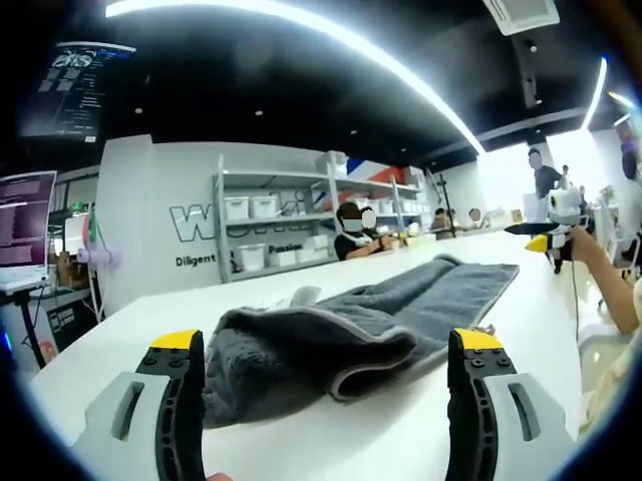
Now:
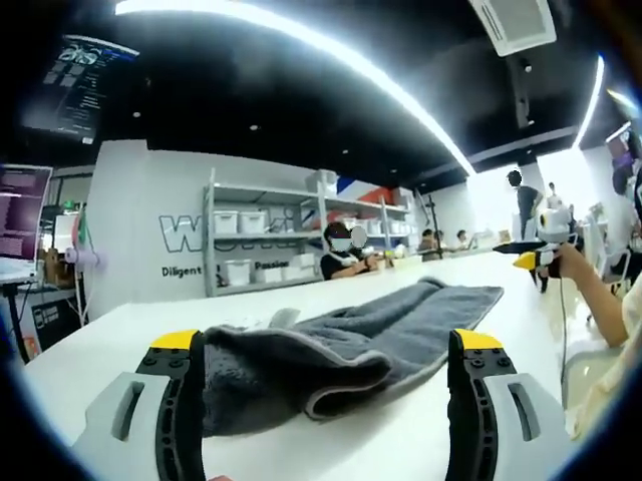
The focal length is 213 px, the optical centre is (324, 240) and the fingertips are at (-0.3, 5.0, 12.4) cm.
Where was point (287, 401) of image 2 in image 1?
[311, 383]
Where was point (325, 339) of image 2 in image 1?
[350, 316]
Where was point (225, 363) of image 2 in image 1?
[246, 346]
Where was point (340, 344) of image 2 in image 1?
[364, 320]
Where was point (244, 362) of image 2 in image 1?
[265, 344]
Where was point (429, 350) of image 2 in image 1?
[451, 326]
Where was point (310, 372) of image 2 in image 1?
[335, 350]
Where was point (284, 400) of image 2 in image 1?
[308, 382]
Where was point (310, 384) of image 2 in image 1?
[335, 363]
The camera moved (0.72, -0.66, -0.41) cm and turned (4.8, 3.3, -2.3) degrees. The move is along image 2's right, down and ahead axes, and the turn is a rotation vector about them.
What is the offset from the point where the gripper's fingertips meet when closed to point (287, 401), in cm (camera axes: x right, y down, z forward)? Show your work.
Same point in image 1: (311, 383)
Lens distortion: too large to triangulate
Depth by eye ≈ 14.2 cm
Right of the camera ≈ -3.2 cm
Down from the camera ≈ 13.8 cm
From the fingertips = (right, down, depth) − fingertips = (-3.2, 13.8, 14.2) − (-0.3, 5.0, 12.4) = (-2.9, 8.8, 1.8) cm
If I closed now, would that point be between the fingertips? no
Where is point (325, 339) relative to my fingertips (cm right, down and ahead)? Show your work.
Same point in image 1: (350, 316)
Lens distortion: small
Without the rotation = (350, 316) rotated by (-4.8, -3.3, 2.3) degrees = (335, 337)
Shift in x = 335 − 325 = 10 px
Pixels from centre = 335 − 324 = 11 px
Depth = (focal length × move right − pixels from centre × move ahead) ÷ shift = (213 × 0.72 − 11 × (-0.41)) ÷ 10 = (153.36 − (-4.51)) ÷ 10 = 157.87 ÷ 10 = 15.8 cm
Right of the camera ≈ 0.1 cm
Down from the camera ≈ 8.0 cm
From the fingertips = (right, down, depth) − fingertips = (0.1, 8.0, 15.8) − (-0.3, 5.0, 12.4) = (0.4, 3.0, 3.4) cm
If I closed now, would that point be between the fingertips? no
